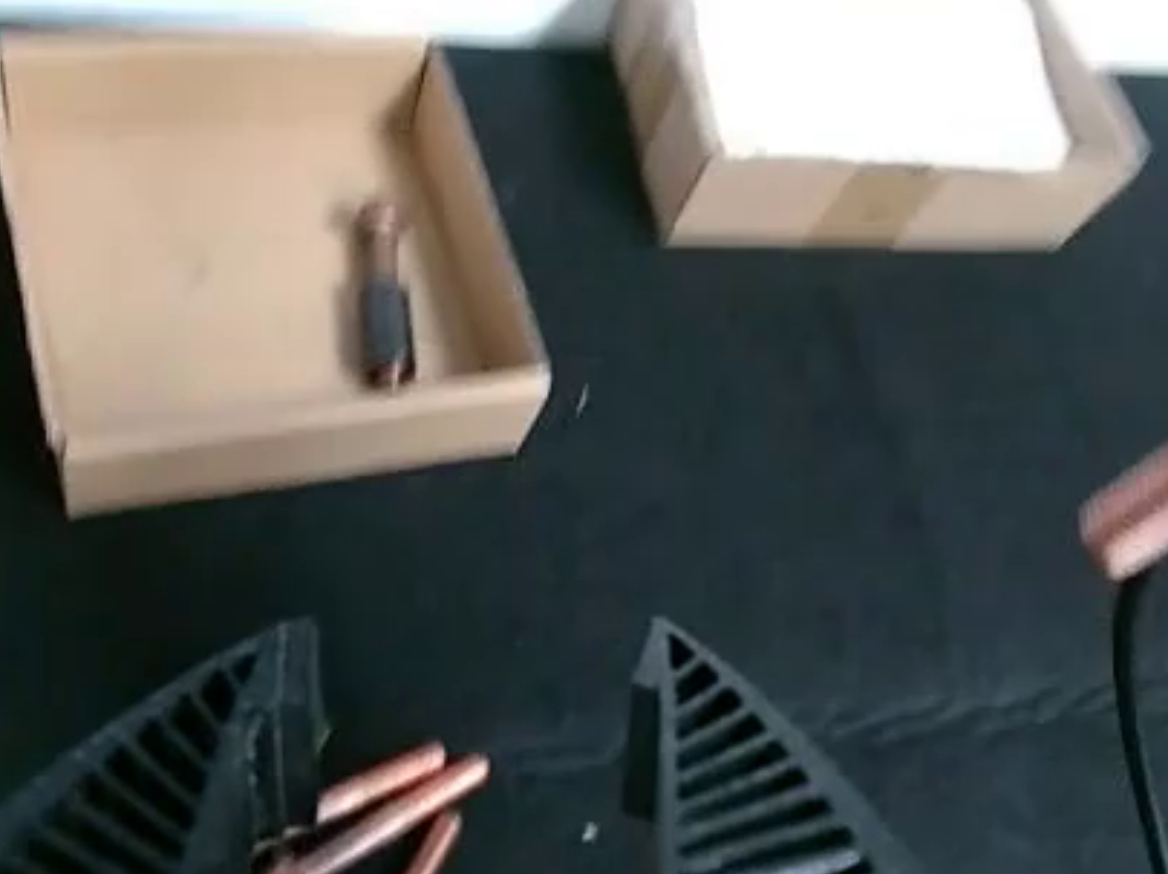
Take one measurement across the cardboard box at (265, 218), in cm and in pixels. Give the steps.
True size ≈ 15.2 cm
Endpoints: (239, 34), (303, 483)
Size in pixels = √((303 - 239)² + (483 - 34)²) = 454 px
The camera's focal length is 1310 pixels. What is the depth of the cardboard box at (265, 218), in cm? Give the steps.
Distance from the camera = focal length × true size / size in pixels = 1310 × 15.2 / 454 = 43.9 cm
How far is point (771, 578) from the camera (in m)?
0.43
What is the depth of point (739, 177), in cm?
45.8
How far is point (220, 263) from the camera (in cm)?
43.7
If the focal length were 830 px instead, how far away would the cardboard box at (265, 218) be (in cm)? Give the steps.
Distance from the camera = focal length × true size / size in pixels = 830 × 15.2 / 454 = 27.8 cm
